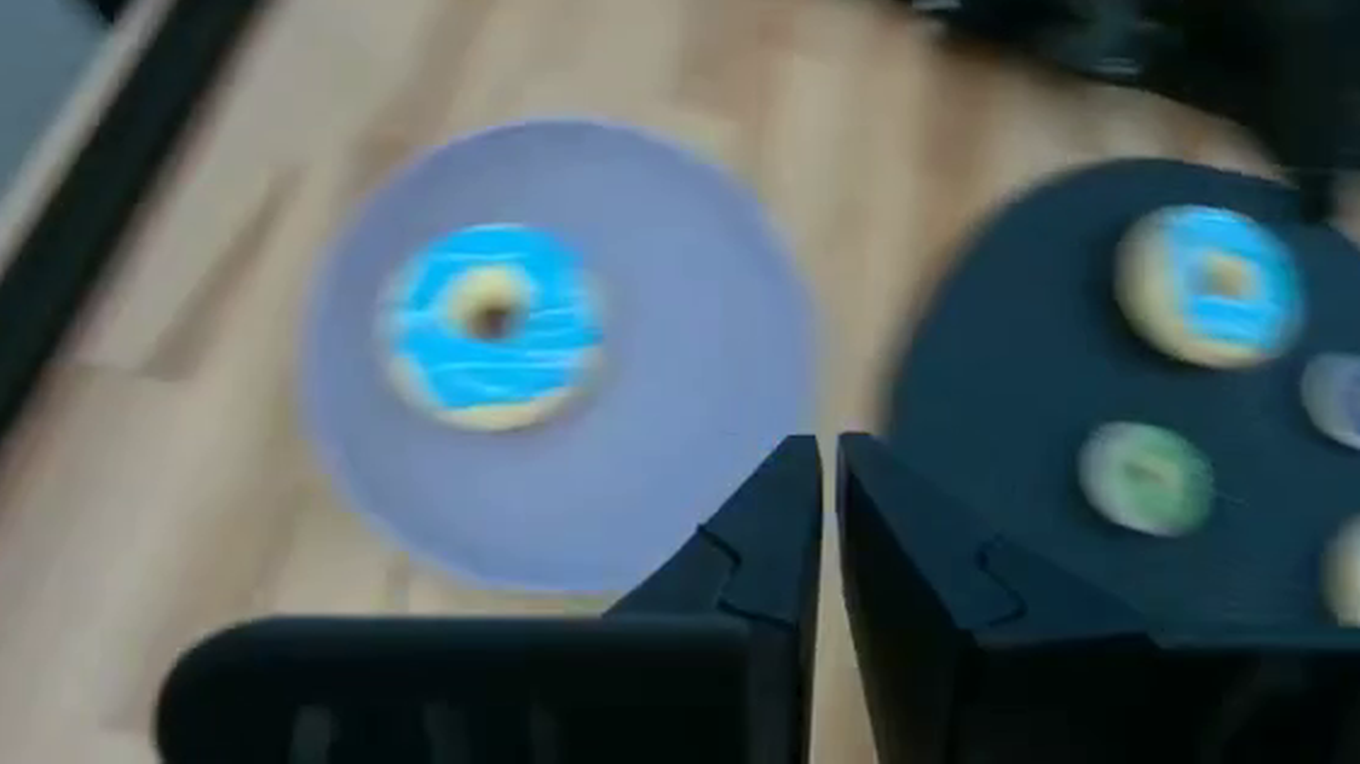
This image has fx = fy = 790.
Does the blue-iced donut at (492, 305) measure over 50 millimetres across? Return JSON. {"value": true}
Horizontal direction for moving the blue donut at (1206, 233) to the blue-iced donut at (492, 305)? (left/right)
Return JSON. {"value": "left"}
